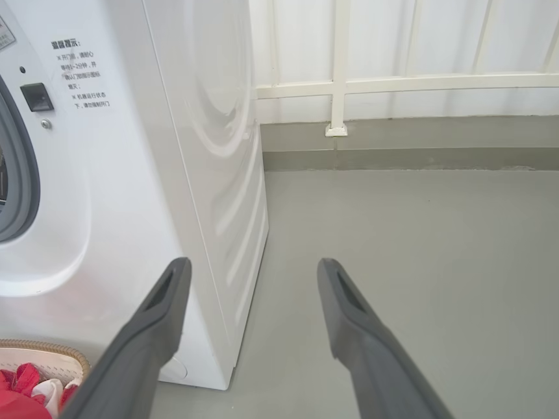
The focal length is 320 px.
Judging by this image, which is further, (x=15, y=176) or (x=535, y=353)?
(x=535, y=353)

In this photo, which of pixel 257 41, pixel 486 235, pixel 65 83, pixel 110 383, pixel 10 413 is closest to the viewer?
pixel 110 383

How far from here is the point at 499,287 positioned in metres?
0.592

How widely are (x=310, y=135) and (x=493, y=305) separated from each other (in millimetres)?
661

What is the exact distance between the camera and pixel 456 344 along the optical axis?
0.503 meters

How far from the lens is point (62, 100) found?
0.695 ft

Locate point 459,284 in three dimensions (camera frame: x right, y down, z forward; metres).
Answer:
(0.323, 0.136, 0.603)

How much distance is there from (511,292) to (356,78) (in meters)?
0.679

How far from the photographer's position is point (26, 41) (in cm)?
20.5

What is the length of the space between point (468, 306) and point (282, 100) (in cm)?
75.0

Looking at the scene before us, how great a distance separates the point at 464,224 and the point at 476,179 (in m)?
0.221

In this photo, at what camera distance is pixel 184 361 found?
0.391 m

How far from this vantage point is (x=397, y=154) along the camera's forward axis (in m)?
0.942

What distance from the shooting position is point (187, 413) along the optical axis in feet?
1.393

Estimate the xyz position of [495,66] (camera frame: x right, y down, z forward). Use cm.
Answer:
(59.4, -39.7, 93.4)

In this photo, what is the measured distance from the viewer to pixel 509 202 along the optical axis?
2.636 feet

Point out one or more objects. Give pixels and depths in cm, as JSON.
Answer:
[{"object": "white railing", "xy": [412, 83], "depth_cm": 94.8}, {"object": "basket", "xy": [10, 344], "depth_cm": 39.1}]

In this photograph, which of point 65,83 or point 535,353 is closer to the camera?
point 65,83
